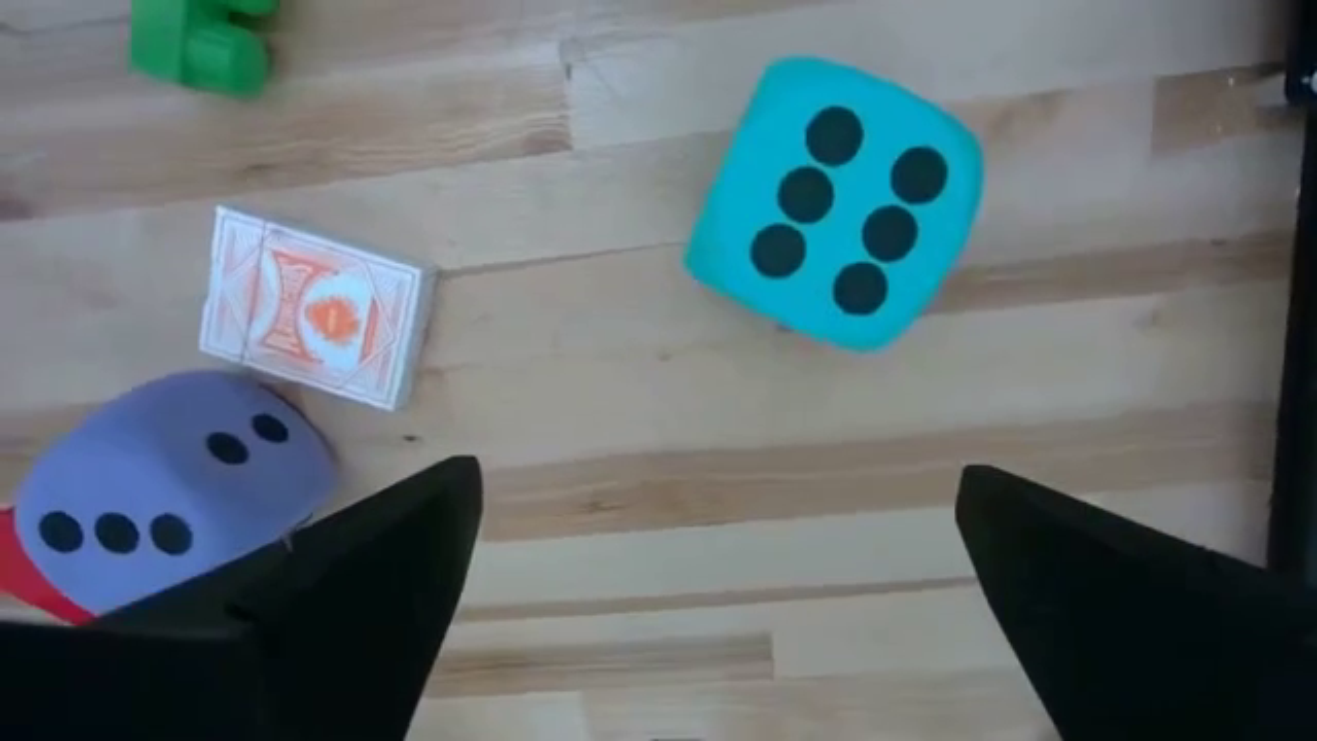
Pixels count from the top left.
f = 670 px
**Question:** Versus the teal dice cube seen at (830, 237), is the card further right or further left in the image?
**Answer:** Left.

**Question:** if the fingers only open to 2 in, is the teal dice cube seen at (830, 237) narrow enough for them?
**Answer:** No.

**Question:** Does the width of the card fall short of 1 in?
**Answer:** No.

